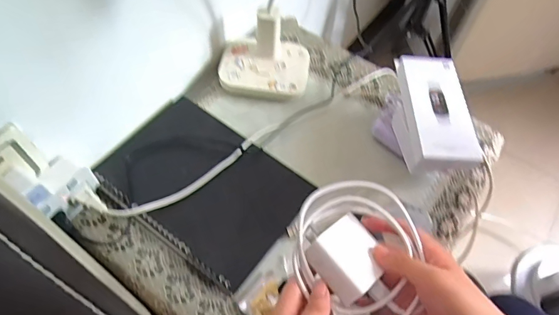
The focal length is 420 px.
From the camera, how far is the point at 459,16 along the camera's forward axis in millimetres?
1030

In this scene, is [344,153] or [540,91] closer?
[344,153]

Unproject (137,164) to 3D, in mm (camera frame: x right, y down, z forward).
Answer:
(-189, 9, 559)

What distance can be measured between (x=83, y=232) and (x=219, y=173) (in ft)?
0.61

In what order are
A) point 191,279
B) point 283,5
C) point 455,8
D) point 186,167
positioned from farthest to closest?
point 455,8, point 283,5, point 186,167, point 191,279

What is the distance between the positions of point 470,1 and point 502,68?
51.6 centimetres

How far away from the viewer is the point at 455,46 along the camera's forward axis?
3.625 ft

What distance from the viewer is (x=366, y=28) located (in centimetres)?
131.8

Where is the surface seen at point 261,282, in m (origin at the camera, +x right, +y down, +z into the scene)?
(-0.022, 0.148, 0.499)

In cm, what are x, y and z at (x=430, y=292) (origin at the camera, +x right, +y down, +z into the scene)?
(11.3, 10.1, 31.4)

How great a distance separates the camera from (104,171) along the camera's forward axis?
0.56 m

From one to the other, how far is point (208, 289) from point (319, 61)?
41.0 cm

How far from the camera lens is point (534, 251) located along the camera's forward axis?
1.02 m

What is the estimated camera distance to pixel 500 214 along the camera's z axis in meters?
1.07

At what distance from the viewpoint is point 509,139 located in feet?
4.55

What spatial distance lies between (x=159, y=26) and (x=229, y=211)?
0.27 meters

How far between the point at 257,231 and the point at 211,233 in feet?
0.19

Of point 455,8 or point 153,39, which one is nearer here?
point 153,39

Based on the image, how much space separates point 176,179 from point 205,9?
251 mm

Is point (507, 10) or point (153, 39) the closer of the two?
point (153, 39)

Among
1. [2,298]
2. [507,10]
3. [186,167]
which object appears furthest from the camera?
[507,10]

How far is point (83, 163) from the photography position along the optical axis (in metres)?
0.53

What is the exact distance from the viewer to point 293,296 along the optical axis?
33.5 cm
